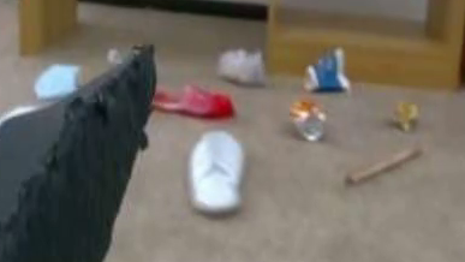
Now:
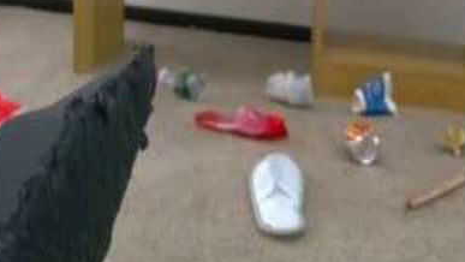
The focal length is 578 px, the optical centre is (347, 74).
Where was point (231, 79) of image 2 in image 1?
[183, 60]
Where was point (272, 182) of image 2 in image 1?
[210, 160]
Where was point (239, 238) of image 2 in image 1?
[171, 217]
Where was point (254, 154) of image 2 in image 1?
[195, 133]
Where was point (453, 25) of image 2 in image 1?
[410, 1]
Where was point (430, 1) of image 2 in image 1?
out of view
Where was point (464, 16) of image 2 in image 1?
out of view
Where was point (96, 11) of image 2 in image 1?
out of view
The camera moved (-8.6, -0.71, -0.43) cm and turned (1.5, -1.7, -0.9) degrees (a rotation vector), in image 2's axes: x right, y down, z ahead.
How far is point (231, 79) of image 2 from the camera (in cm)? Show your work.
Same point in image 1: (183, 60)
Lens distortion: small
Without the rotation = (183, 60) rotated by (-1.5, 1.7, 0.9) degrees = (202, 73)
Shift in x = 202 − 231 = -29 px
Pixels from centre = 202 − 347 = -145 px
Depth = (focal length × move right − pixels from centre × move ahead) ÷ shift = (578 × (-8.6) − (-145) × (-0.43)) ÷ (-29) = (-4970.8 − 62.35) ÷ (-29) = -5033.15 ÷ (-29) = 173.6 cm
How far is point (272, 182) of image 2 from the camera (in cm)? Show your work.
Same point in image 1: (210, 160)
Lens distortion: small, but non-square pixels can throw off triangulation
Depth ≈ 109.9 cm
